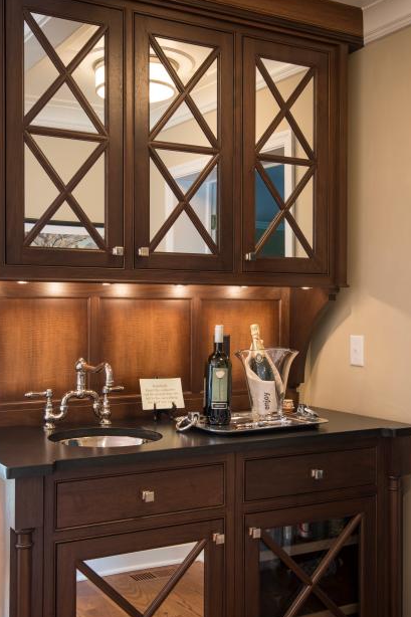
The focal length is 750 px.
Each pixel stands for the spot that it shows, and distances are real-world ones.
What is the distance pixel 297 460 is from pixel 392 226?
1007 millimetres

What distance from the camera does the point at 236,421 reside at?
2.64m

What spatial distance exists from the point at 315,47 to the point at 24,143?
4.12 ft

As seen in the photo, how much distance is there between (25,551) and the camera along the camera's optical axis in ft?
6.39

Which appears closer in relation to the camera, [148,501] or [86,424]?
[148,501]

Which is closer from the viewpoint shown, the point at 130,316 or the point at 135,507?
the point at 135,507

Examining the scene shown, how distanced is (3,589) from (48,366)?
87 centimetres

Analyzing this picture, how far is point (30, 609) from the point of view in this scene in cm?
196

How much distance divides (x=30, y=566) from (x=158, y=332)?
1156mm

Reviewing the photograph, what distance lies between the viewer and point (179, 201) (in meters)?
2.60

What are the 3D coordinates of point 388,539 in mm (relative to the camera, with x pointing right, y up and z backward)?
(663, -836, -2692)

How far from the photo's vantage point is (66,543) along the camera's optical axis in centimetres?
203

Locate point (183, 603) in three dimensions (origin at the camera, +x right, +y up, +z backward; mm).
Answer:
(-66, -896, -2218)

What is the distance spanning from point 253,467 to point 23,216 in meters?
1.08

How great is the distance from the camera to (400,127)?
2.89 m

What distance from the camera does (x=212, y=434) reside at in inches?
96.3

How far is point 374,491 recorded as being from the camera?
2.67 meters

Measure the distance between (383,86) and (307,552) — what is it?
1.77m

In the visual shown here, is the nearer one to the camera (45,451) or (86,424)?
(45,451)

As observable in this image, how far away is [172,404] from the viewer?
9.24 feet

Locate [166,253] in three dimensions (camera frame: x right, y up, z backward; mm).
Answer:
(-135, 187, -2576)
